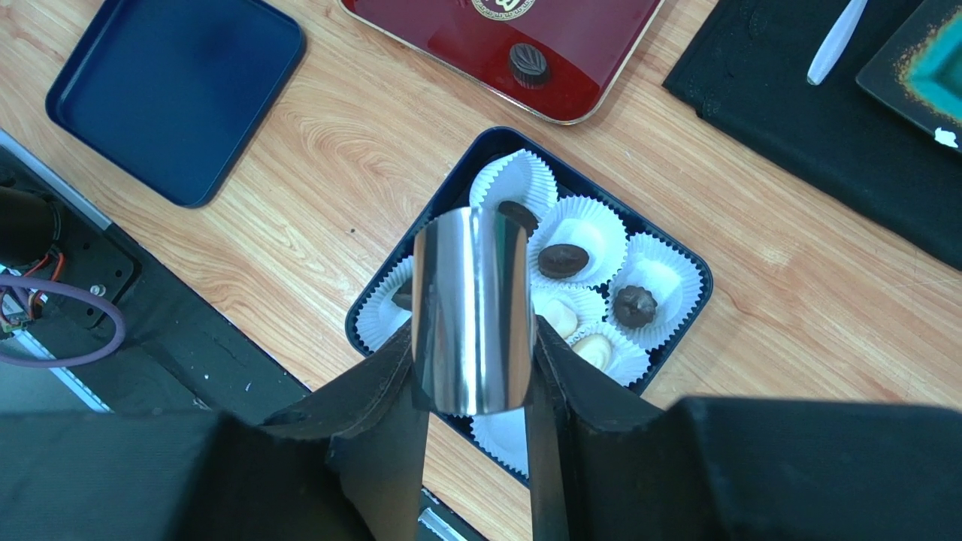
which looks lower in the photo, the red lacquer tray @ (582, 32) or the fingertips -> The fingertips.
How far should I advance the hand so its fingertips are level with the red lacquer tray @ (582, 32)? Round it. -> Approximately 0.30m.
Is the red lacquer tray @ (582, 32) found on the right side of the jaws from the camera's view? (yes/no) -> Yes
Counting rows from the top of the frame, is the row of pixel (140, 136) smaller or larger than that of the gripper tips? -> Smaller.
